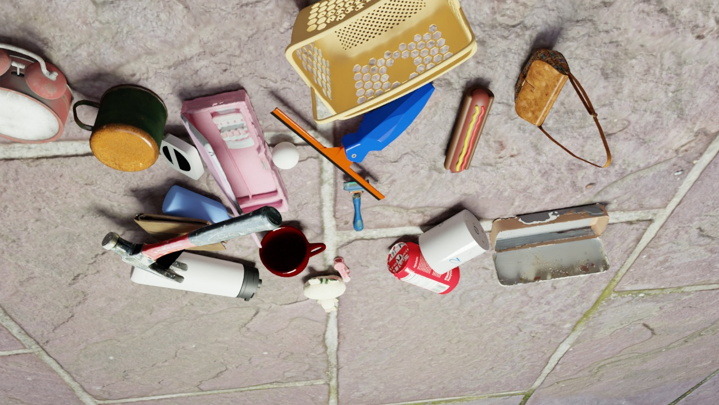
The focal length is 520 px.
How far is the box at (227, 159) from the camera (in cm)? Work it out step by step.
Edges: (206, 96), (253, 210)
Physical size parallel to the image plane ≈ 17.8 cm
Size in the image = √((253 − 206)² + (210 − 96)²) = 123 px
Depth = focal length × physical size ÷ size in the image = 520 × 17.8 ÷ 123 = 75.3 cm
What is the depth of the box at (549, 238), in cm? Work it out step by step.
Edges: (490, 241), (607, 225)
Physical size parallel to the image plane ≈ 22.4 cm
Size in the image = √((607 − 490)² + (241 − 225)²) = 118 px
Depth = focal length × physical size ÷ size in the image = 520 × 22.4 ÷ 118 = 98.7 cm
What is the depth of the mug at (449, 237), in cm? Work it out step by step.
Edges: (424, 258), (481, 226)
Physical size parallel to the image plane ≈ 12.2 cm
Size in the image = √((481 − 424)² + (258 − 226)²) = 65 px
Depth = focal length × physical size ÷ size in the image = 520 × 12.2 ÷ 65 = 97.6 cm
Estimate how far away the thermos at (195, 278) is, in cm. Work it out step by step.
Edges: (132, 266), (260, 286)
Physical size parallel to the image plane ≈ 24.0 cm
Size in the image = √((260 − 132)² + (286 − 266)²) = 130 px
Depth = focal length × physical size ÷ size in the image = 520 × 24.0 ÷ 130 = 96.0 cm
